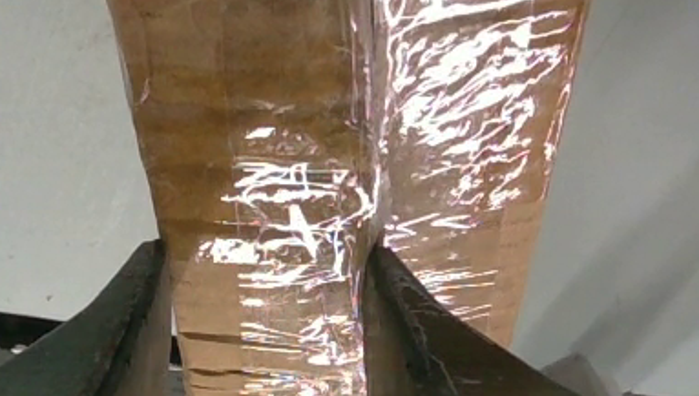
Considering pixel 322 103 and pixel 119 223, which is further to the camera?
pixel 119 223

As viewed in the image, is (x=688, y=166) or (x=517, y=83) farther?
(x=688, y=166)

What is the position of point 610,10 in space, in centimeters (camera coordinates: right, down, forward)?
(11.7, -8.5, 36.1)

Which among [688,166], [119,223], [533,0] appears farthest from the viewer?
[688,166]

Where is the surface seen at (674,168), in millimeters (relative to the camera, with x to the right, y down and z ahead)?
(178, -17, 448)

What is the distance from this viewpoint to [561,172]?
419 millimetres

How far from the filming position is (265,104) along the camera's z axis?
12.5cm

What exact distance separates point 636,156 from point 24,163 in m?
0.31

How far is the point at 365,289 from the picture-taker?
0.462 feet

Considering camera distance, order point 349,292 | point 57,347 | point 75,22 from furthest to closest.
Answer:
point 75,22 → point 349,292 → point 57,347

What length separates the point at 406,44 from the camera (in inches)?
4.80

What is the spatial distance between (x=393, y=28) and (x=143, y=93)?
4.1 centimetres

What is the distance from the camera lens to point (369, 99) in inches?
4.97

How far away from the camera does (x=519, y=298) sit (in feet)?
0.55

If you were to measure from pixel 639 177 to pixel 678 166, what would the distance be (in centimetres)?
2.4

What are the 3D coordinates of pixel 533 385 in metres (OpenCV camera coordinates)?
(0.019, 0.020, 0.086)

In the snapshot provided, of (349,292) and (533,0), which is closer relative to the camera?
(533,0)

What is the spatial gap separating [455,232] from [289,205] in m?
0.03

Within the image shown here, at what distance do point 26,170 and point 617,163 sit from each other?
29.9cm

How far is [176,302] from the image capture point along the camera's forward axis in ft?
0.50

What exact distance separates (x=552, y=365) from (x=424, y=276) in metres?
0.41

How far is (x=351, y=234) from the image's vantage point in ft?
0.47

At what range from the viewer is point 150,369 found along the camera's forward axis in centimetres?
10.6
